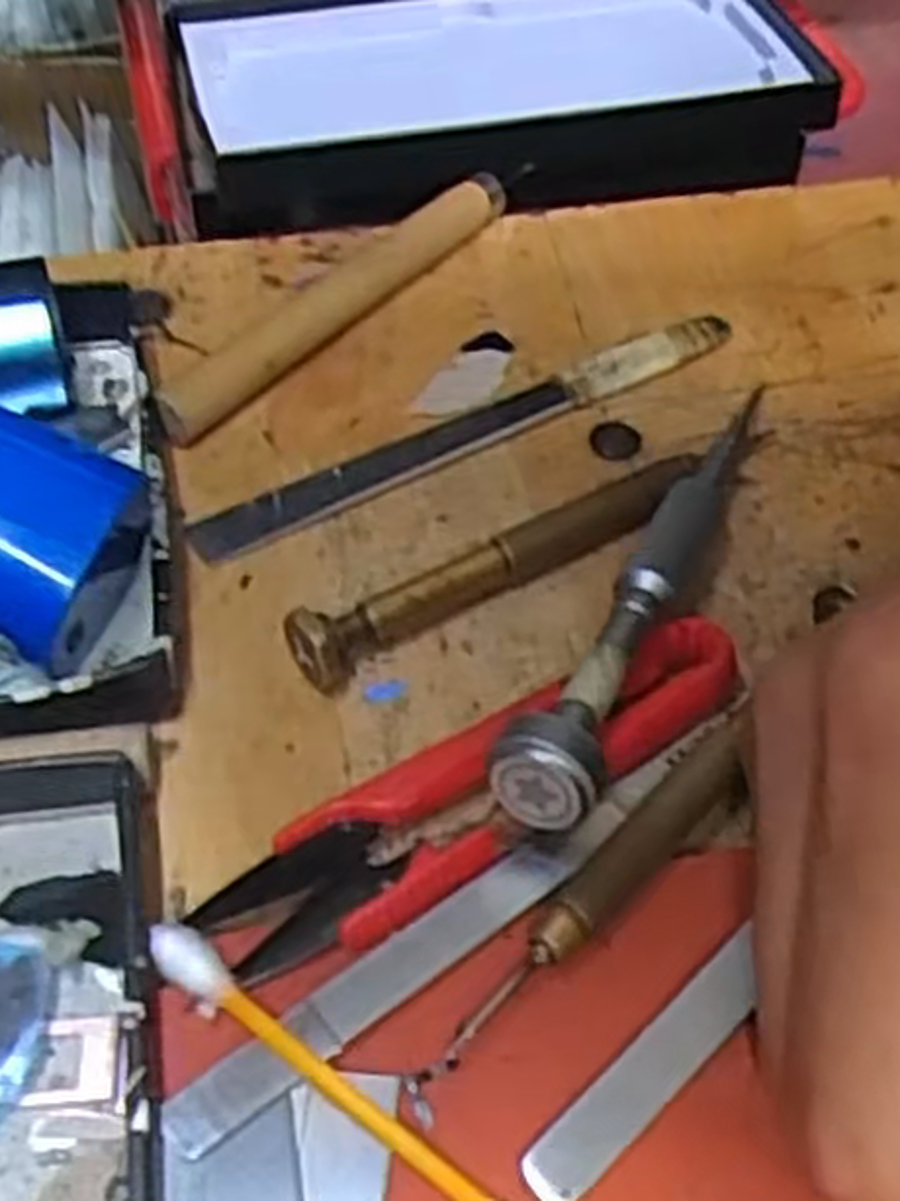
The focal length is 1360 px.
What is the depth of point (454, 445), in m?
0.28
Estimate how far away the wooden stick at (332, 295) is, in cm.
29.7
